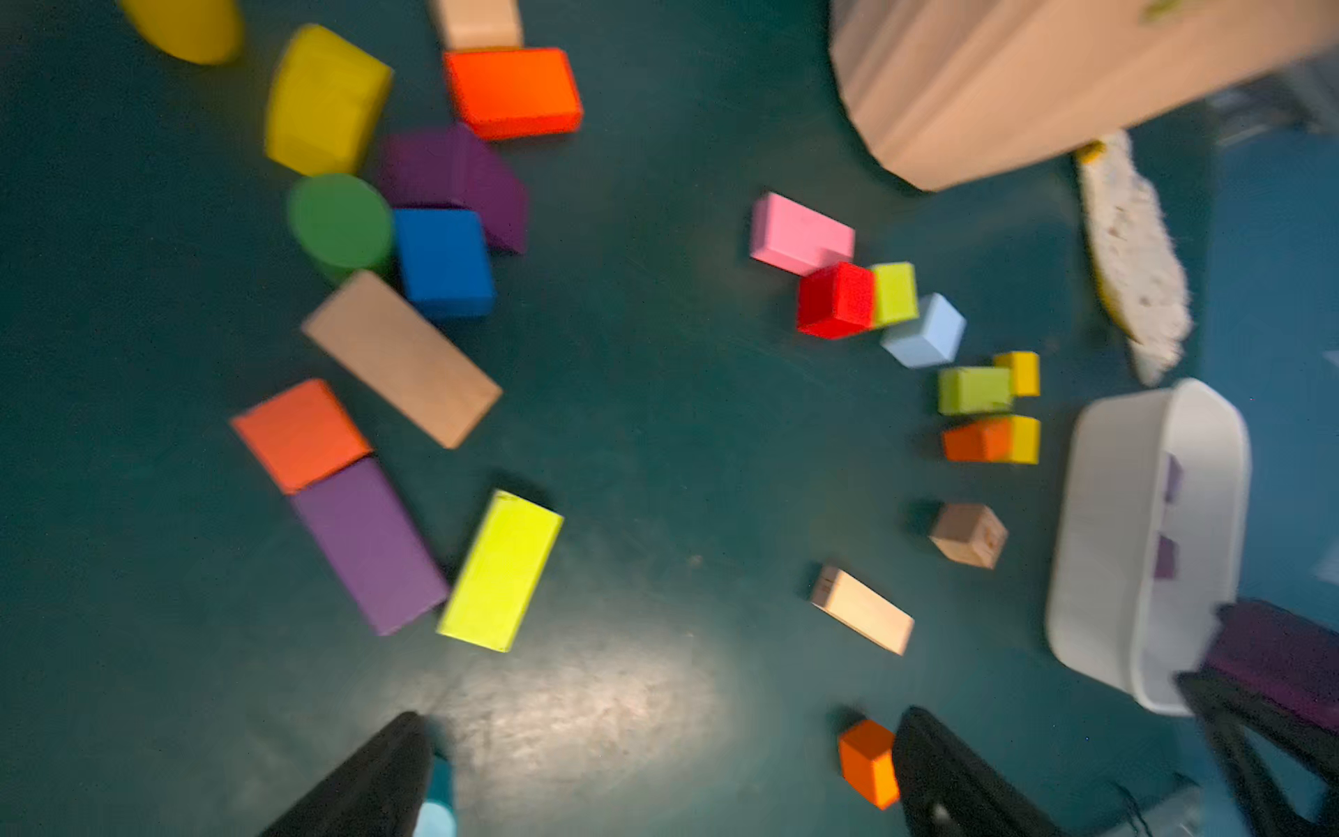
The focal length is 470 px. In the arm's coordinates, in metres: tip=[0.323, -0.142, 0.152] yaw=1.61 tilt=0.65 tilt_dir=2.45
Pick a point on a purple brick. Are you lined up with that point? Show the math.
Purple brick: pixel (351, 510)
Going straight down, the gripper lands at: (531, 579)
Offset right in the picture ≈ -0.067 m
Offset up in the picture ≈ 0.032 m
Picture right, in the arm's axes = (cos(yaw), sin(yaw)) = (cos(1.61), sin(1.61)) = (-0.039, 0.999)
Picture up, in the arm's axes = (-sin(yaw), cos(yaw)) = (-0.999, -0.039)
Move = offset right × picture right + offset up × picture up = -0.067 × (-0.039, 0.999) + 0.032 × (-0.999, -0.039) = (-0.029, -0.068) m
New position = tip + move = (0.323, -0.142) + (-0.029, -0.068) = (0.294, -0.210) m
Length of the move = √((-0.029)² + (-0.068)²) = 0.074 m
Lined up (within 0.02 m)? 0.074 ≥ 0.02, so no
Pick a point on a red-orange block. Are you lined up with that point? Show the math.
Red-orange block: pixel (300, 434)
Going straight down, the gripper lands at: (531, 579)
Offset right in the picture ≈ -0.083 m
Offset up in the picture ≈ 0.058 m
Picture right, in the arm's axes = (cos(yaw), sin(yaw)) = (cos(1.61), sin(1.61)) = (-0.039, 0.999)
Picture up, in the arm's axes = (-sin(yaw), cos(yaw)) = (-0.999, -0.039)
Move = offset right × picture right + offset up × picture up = -0.083 × (-0.039, 0.999) + 0.058 × (-0.999, -0.039) = (-0.055, -0.085) m
New position = tip + move = (0.323, -0.142) + (-0.055, -0.085) = (0.268, -0.227) m
Length of the move = √((-0.055)² + (-0.085)²) = 0.101 m
Lined up (within 0.02 m)? 0.101 ≥ 0.02, so no
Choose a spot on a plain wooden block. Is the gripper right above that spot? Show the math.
Plain wooden block: pixel (365, 323)
Going straight down, the gripper lands at: (531, 579)
Offset right in the picture ≈ -0.061 m
Offset up in the picture ≈ 0.093 m
Picture right, in the arm's axes = (cos(yaw), sin(yaw)) = (cos(1.61), sin(1.61)) = (-0.039, 0.999)
Picture up, in the arm's axes = (-sin(yaw), cos(yaw)) = (-0.999, -0.039)
Move = offset right × picture right + offset up × picture up = -0.061 × (-0.039, 0.999) + 0.093 × (-0.999, -0.039) = (-0.091, -0.065) m
New position = tip + move = (0.323, -0.142) + (-0.091, -0.065) = (0.232, -0.207) m
Length of the move = √((-0.091)² + (-0.065)²) = 0.112 m
Lined up (within 0.02 m)? 0.112 ≥ 0.02, so no
